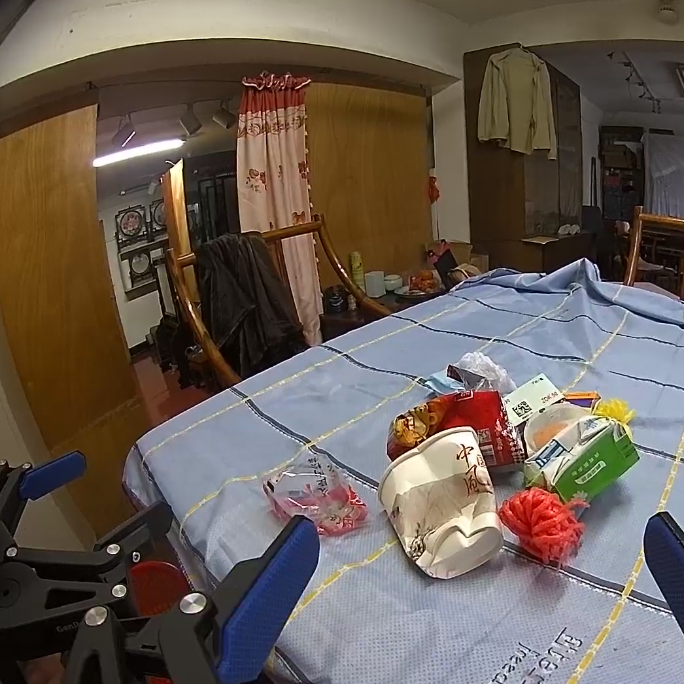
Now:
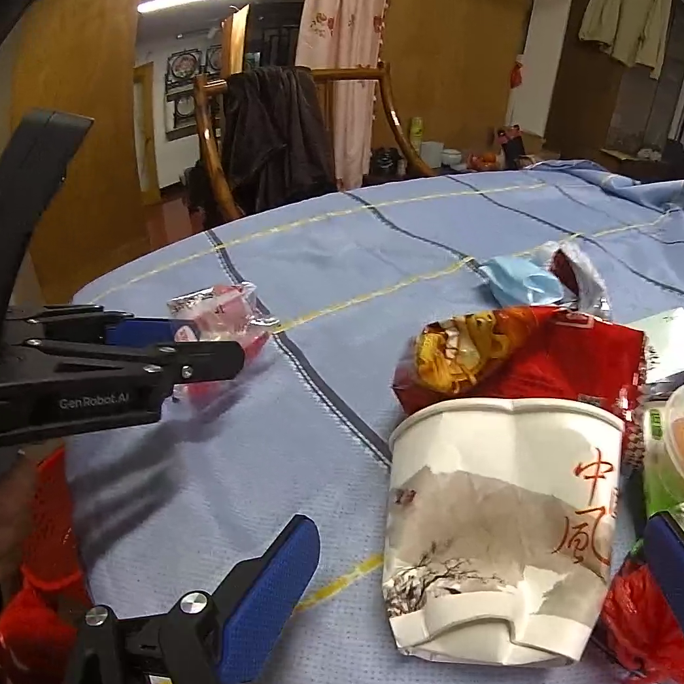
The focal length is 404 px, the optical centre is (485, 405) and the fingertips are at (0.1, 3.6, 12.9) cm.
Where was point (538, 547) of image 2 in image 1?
[460, 499]
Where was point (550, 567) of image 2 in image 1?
[469, 503]
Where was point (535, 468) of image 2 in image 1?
[440, 468]
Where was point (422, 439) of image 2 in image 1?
[390, 483]
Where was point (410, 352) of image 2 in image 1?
[392, 431]
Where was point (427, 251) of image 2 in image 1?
[390, 379]
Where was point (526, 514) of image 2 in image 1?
[448, 489]
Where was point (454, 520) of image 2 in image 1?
[420, 510]
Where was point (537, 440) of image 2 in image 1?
[434, 455]
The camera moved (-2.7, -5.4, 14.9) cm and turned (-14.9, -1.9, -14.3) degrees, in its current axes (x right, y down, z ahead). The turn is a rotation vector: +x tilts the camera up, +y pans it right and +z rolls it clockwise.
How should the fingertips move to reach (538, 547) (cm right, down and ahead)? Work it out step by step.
Same point in image 1: (460, 499)
Lens distortion: small
Without the rotation = (460, 499) rotated by (14.9, 1.9, 14.3) degrees = (465, 386)
Disparity in y = 386 − 547 = -161 px
Pixels from centre = 386 − 405 = -19 px
Depth = (focal length × move down − pixels from centre × move ahead) / disparity = (404 × (-5.4) − (-19) × 14.9) / (-161) = (-2181.6 − (-283.1)) / (-161) = -1898.5 / (-161) = 11.8 cm
Right of the camera ≈ 1.6 cm
Down from the camera ≈ 4.4 cm
Offset = (right, down, depth) − fingertips = (1.6, 4.4, 11.8) − (0.1, 3.6, 12.9) = (1.5, 0.8, -1.1) cm
If I closed now, would that point be between the fingertips? yes
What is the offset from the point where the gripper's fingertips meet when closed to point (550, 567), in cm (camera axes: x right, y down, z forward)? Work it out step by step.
Same point in image 1: (469, 503)
Lens distortion: small
Without the rotation = (469, 503) rotated by (14.9, 1.9, 14.3) degrees = (472, 392)
Disparity in y = 392 − 567 = -175 px
Pixels from centre = 392 − 405 = -13 px
Depth = (focal length × move down − pixels from centre × move ahead) / disparity = (404 × (-5.4) − (-13) × 14.9) / (-175) = (-2181.6 − (-193.7)) / (-175) = -1987.9 / (-175) = 11.4 cm
Right of the camera ≈ 2.0 cm
Down from the camera ≈ 4.9 cm
Offset = (right, down, depth) − fingertips = (2.0, 4.9, 11.4) − (0.1, 3.6, 12.9) = (1.9, 1.3, -1.5) cm
If I closed now, would that point be between the fingertips? yes
